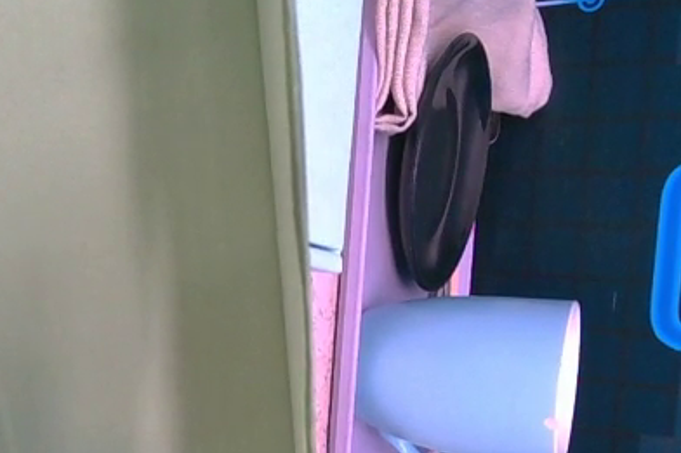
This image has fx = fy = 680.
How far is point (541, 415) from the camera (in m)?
0.287
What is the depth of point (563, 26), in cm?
48.3
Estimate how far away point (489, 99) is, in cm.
43.8
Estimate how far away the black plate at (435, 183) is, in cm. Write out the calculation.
Physical size: about 13.7 cm
Opposite edges: (413, 280), (464, 35)
Size in the image = sqrt((464 - 413)^2 + (280 - 35)^2) = 250 px
Depth = focal length * physical size / size in the image = 680 * 13.7 / 250 = 37.3 cm
